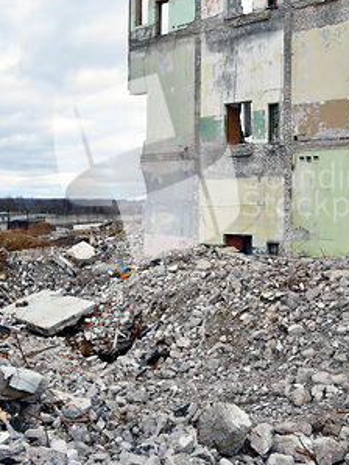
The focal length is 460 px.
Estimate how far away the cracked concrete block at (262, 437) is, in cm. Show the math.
Edges: (262, 422), (262, 456)
Physical size ≈ 29.6 cm
Size in pixels = 456 - 422 = 34 px
Depth = focal length * physical size / size in pixels = 460 * 29.6 / 34 = 400.5 cm
